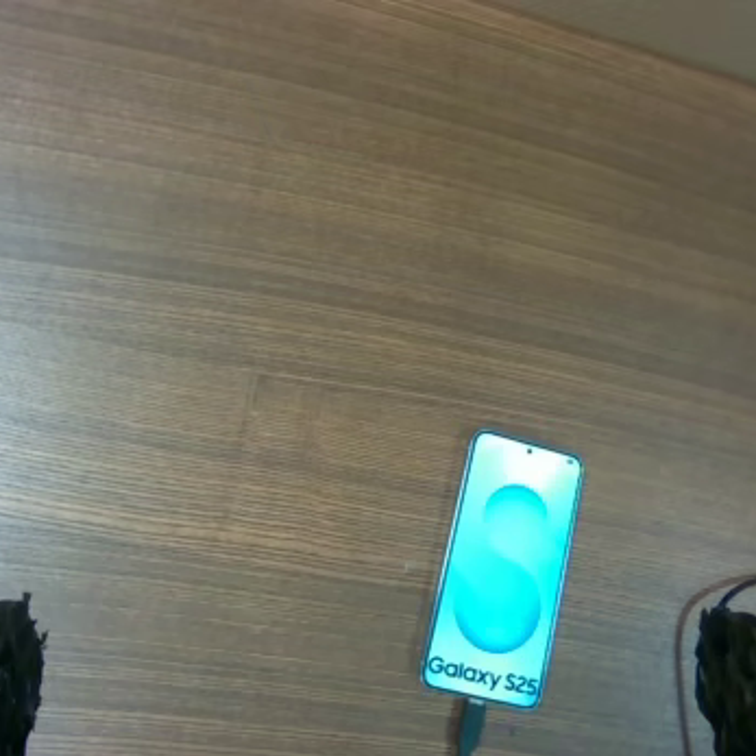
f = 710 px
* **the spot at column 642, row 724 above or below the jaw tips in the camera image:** below
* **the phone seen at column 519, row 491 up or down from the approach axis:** down
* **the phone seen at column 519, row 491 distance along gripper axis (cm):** 27.5
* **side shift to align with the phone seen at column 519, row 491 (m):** 0.080 right
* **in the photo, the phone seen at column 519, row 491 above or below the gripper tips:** above
